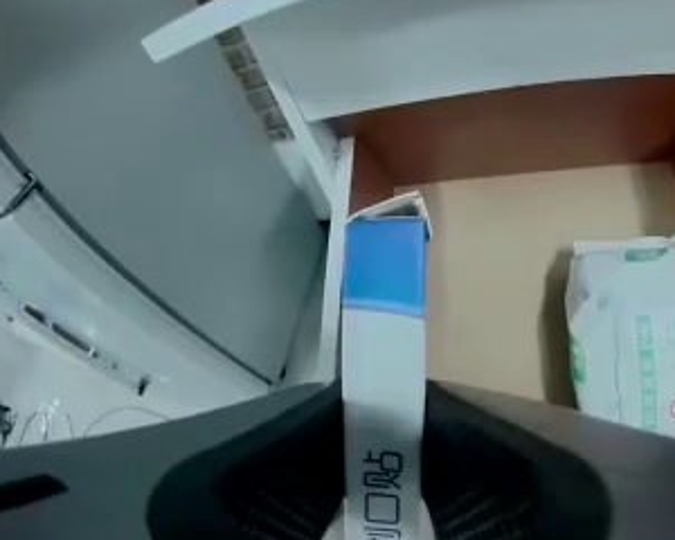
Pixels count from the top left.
Query: From this vantage point, how far off is the point at <399, 401>? No need to be exact.
Result: 0.10 meters
Query: What depth does the camera see the point at <451, 23> at? No need to be exact.
Result: 0.13 meters
Query: What depth would a depth sensor at the camera report for the point at <428, 147>? No need to be exact.
Result: 0.26 meters
Query: Which one is less deep in the scene, the point at <622, 358> or the point at <237, 84>?
Result: the point at <622, 358>
Query: What's the camera's distance to the point at <525, 192>? No need to be exact.
Result: 0.28 meters
Query: What distance is the point at <237, 59> from the camera at? No need to be exact.
Result: 0.76 meters
Query: How far are the point at <399, 401> and the point at <525, 192> from each other? No need to be exact.
Result: 0.26 meters
